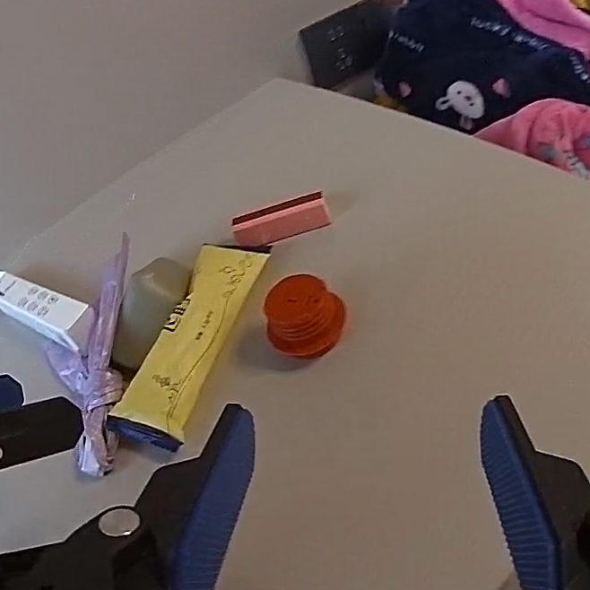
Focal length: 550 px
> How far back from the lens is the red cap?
27.7 cm
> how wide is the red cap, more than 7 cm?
no
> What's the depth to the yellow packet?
26.9 cm
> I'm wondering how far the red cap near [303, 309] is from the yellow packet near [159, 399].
9.1 cm
